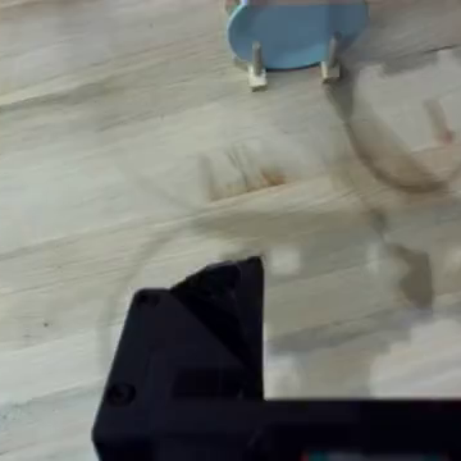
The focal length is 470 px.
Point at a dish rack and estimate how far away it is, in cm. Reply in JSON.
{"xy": [293, 64], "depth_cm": 42.8}
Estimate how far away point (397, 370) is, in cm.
43.5
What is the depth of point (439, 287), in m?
0.438
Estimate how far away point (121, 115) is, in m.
0.444
